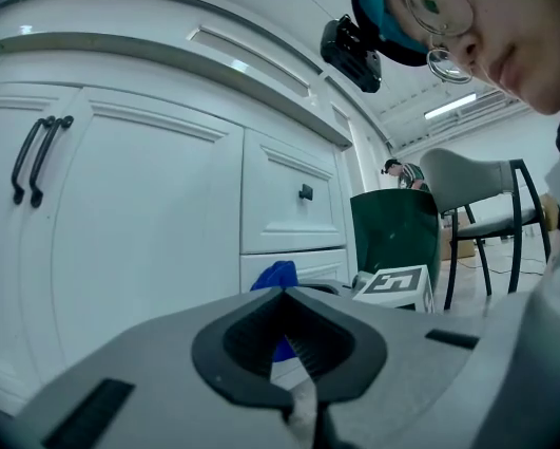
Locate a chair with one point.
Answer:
(480,182)

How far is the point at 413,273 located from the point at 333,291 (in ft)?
0.361

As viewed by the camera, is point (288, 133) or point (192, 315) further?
point (288, 133)

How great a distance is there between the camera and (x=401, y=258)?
76.4 centimetres

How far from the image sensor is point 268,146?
0.929 feet

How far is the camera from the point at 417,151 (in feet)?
9.836

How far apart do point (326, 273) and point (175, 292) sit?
0.947 feet

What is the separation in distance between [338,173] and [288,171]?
7.87 inches

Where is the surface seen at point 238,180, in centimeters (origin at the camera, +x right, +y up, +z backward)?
(-6.6, 7.0, -24.2)

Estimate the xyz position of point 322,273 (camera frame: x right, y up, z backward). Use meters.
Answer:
(0.091, -0.106, -0.332)

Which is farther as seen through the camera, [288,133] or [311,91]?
[311,91]

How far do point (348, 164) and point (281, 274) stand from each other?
7.420 ft

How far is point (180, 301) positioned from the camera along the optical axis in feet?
0.565

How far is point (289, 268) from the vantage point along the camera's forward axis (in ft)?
0.711

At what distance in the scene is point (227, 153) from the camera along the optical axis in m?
0.234

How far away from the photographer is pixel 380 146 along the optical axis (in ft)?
9.700

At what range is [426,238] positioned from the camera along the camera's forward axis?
692 millimetres

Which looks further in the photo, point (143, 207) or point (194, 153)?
point (194, 153)
